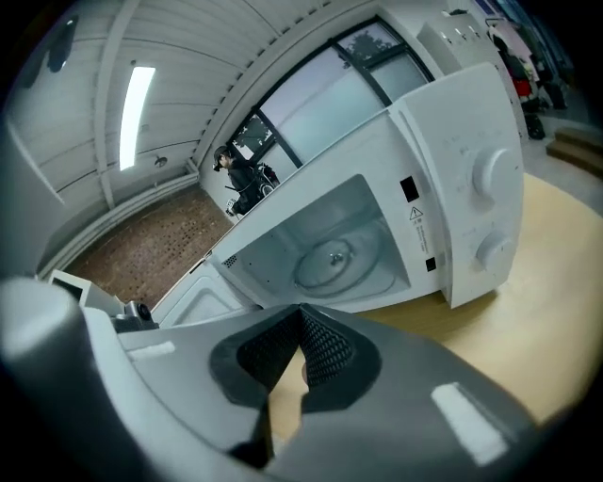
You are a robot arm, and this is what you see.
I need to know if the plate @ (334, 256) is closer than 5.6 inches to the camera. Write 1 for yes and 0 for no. 0
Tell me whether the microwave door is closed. No, the microwave door is open.
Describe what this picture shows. A fisheye view past a gripper's jaws shows an open white microwave on a light yellow surface, with a person in dark clothes, windows and a brick wall in the background.
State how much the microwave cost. I can't tell the microwave's price from a photo.
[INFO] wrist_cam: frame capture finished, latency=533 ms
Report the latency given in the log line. 533 ms
